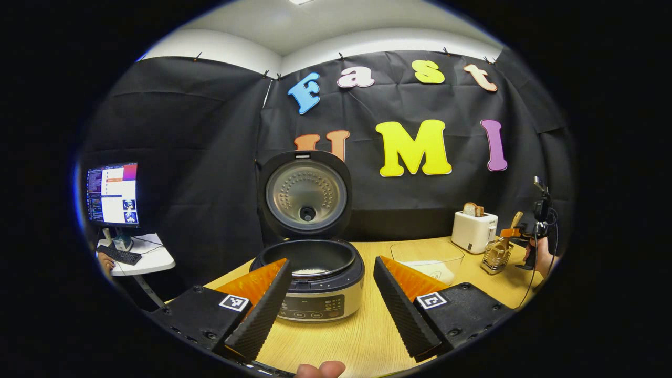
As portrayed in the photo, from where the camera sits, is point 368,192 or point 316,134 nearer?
point 368,192

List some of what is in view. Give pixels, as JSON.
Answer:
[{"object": "wire chopstick holder", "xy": [496, 256]}, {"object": "little white rice", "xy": [310, 272]}]

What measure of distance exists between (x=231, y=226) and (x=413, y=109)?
1.18 meters

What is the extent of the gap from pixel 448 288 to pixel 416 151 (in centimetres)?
68.4

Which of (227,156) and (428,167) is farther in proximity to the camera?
(227,156)

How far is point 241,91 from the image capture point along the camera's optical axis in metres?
0.79

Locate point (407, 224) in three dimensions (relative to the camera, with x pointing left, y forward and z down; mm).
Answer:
(-324, 680, 171)

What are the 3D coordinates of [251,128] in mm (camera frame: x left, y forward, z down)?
(549, 921, -470)

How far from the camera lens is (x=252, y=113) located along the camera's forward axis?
2.983 feet

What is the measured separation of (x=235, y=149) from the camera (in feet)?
2.77

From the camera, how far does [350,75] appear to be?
75.9 centimetres

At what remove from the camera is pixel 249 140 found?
0.92 m

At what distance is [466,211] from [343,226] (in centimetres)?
50.4

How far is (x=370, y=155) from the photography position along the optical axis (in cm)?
72.4

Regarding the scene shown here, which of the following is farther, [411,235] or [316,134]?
[316,134]

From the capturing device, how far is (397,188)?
2.226 feet

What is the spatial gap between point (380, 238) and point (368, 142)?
511 mm

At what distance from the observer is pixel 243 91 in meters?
0.80
